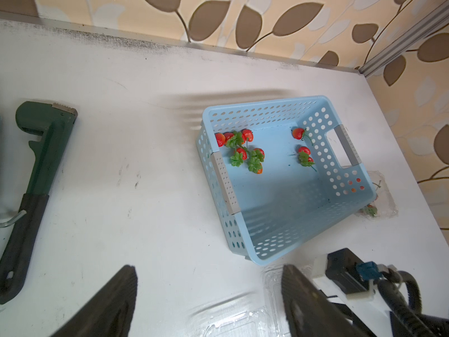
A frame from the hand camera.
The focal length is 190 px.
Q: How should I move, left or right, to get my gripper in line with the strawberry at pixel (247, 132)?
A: Right
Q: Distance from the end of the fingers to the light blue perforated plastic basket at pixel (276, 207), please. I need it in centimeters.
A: Approx. 29.2 centimeters
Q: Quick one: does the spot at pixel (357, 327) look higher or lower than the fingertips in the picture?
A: Lower
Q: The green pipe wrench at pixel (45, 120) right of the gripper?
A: No
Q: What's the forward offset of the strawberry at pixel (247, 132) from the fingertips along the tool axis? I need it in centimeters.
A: Approx. 29.4 centimeters
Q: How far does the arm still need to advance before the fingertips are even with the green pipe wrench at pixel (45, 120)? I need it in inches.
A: Approx. 7.4 inches
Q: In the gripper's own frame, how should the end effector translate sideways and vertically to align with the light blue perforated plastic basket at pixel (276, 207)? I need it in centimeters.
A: 12.8 centimeters to the right, then 13.8 centimeters down
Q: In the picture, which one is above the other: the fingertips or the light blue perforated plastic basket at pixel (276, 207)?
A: The light blue perforated plastic basket at pixel (276, 207)
